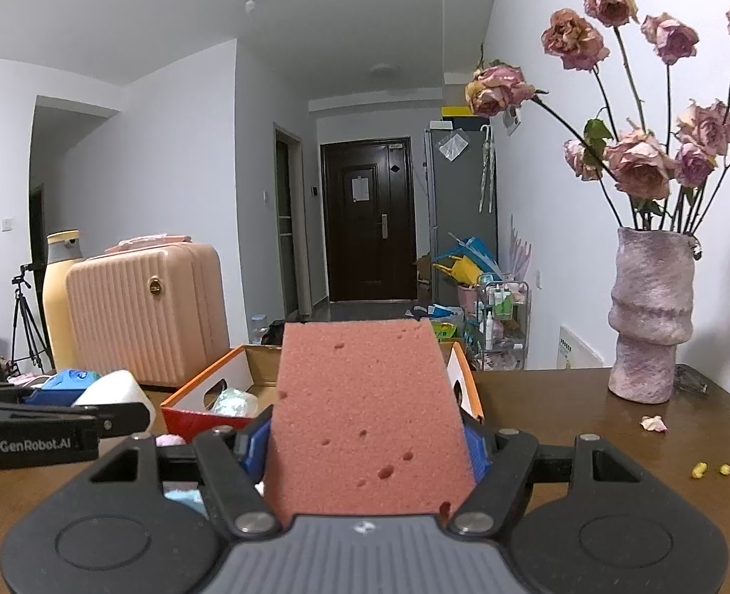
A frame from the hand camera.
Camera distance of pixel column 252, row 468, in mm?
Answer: About 89 millimetres.
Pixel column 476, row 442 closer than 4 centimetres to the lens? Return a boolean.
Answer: False
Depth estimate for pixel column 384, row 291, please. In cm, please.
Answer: About 492.3 centimetres.
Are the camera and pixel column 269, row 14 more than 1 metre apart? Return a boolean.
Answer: True
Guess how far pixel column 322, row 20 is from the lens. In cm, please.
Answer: About 236.1 centimetres.
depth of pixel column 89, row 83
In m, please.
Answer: About 2.258 metres.
